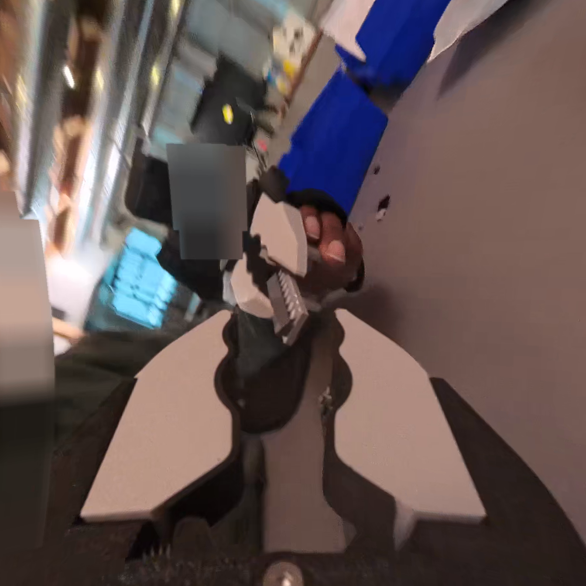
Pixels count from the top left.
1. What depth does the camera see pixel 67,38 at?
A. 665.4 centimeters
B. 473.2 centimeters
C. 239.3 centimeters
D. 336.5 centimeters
D
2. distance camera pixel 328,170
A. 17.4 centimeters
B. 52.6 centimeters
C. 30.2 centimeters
B
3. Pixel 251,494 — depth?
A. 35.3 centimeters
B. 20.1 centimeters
A
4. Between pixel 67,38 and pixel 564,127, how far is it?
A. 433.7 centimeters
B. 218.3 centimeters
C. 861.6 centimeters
A
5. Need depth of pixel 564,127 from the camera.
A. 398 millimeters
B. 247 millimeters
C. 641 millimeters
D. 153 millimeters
B
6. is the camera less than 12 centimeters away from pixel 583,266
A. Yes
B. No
B
